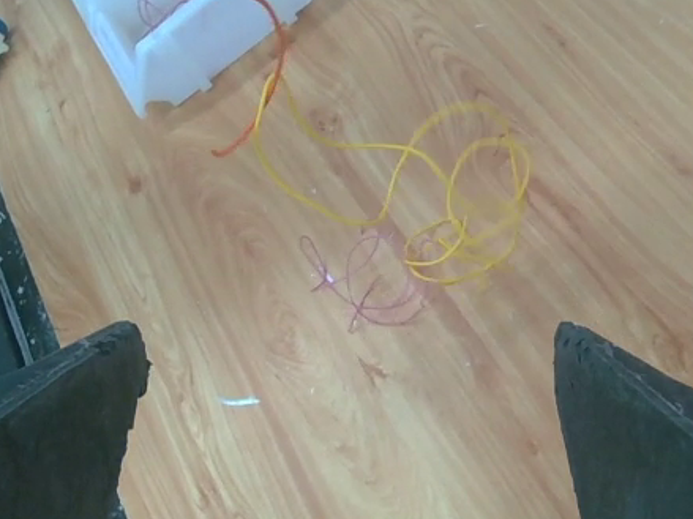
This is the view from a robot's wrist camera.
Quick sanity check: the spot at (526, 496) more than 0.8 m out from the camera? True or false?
false
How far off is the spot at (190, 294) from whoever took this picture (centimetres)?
Looks like 51.5 cm.
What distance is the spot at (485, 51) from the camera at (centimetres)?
49.3 cm.
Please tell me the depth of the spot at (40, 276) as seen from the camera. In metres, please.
0.571 m or so.
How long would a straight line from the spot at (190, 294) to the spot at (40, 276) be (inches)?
roughly 5.8 in
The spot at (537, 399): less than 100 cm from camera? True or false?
true
